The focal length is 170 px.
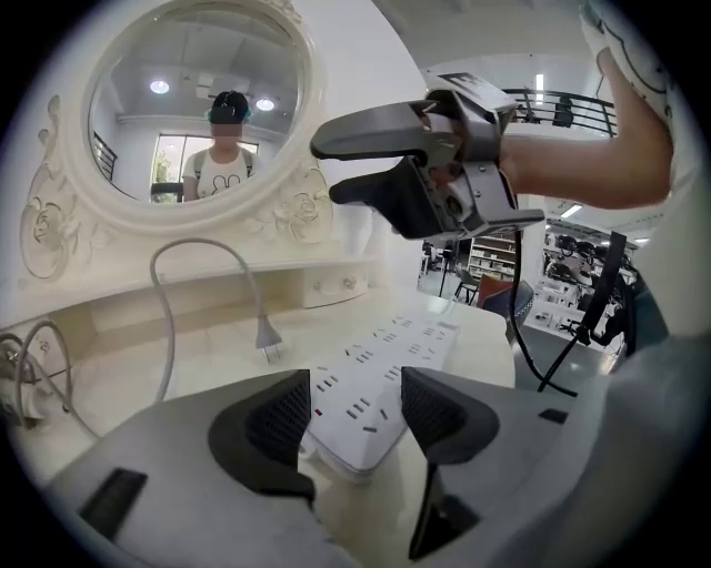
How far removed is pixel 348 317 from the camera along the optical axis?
0.287m

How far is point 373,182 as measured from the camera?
0.158 m

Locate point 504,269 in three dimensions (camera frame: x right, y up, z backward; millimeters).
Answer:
(3165, 303, -2893)

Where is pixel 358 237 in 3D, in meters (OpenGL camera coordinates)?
(0.003, 0.146, -0.527)

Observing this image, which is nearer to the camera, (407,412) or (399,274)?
(407,412)

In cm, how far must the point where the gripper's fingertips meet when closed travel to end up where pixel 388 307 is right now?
23.7

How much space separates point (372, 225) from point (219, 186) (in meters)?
0.376

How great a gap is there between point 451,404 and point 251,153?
17.84 inches

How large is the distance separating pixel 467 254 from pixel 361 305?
3.504m

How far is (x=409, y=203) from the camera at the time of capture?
147 mm

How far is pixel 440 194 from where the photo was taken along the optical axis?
0.422ft

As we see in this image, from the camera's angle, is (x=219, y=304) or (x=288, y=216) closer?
(x=219, y=304)

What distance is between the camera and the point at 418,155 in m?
0.111

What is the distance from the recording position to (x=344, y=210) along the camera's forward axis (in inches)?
18.39

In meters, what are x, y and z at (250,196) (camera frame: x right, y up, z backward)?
(-0.200, 0.162, -0.262)

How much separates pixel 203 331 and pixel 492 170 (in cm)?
37.3

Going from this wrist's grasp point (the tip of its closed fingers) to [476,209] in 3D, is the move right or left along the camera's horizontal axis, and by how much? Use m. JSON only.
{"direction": "right", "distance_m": 0.077}

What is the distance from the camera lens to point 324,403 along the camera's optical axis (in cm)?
8.8

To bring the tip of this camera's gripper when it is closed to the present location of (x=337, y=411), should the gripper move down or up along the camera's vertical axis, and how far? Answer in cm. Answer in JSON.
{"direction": "down", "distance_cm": 2.1}

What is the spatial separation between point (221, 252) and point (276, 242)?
4.43 inches

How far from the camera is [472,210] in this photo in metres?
0.103

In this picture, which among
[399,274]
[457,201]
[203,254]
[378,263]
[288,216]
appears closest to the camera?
[457,201]

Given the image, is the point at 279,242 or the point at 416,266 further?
the point at 416,266

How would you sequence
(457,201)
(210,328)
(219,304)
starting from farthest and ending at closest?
(219,304), (210,328), (457,201)

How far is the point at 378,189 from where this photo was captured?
0.513 feet

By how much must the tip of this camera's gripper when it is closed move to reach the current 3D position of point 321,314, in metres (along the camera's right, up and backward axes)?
(-0.071, -0.003, -0.181)

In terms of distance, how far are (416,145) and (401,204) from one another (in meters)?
0.057
